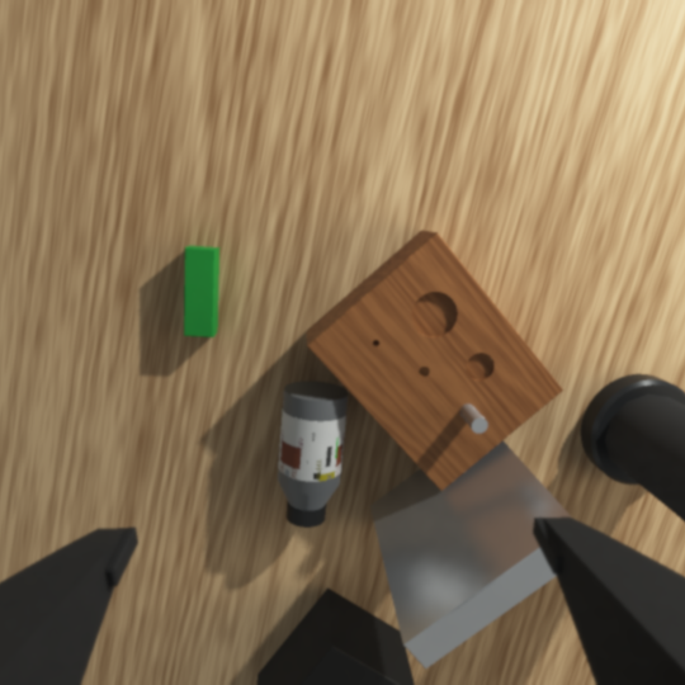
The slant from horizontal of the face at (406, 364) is 0 deg.
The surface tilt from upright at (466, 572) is 0 deg.
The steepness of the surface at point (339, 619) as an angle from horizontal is 90 deg.
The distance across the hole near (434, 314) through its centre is 0.031 m.
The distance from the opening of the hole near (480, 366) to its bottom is 0.004 m.
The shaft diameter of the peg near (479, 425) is 0.011 m.
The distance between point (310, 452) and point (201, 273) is 0.144 m.
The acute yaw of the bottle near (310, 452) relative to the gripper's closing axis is 84 deg.
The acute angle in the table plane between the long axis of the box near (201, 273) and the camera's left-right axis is 86 deg.
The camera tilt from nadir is 14 deg.
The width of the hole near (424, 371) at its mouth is 0.008 m.
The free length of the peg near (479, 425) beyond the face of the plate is 0.028 m.
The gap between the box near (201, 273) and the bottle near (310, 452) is 0.061 m.
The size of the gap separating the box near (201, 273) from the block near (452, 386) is 0.065 m.
